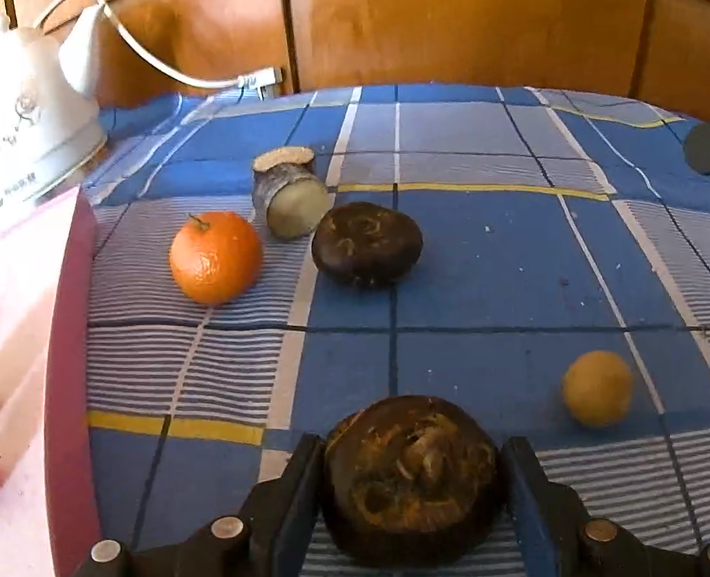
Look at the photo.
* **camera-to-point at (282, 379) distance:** 14.5 centimetres
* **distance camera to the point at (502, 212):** 21.5 centimetres
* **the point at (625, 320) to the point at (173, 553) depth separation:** 8.5 centimetres
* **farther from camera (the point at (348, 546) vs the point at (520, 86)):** the point at (520, 86)
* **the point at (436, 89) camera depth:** 37.6 centimetres
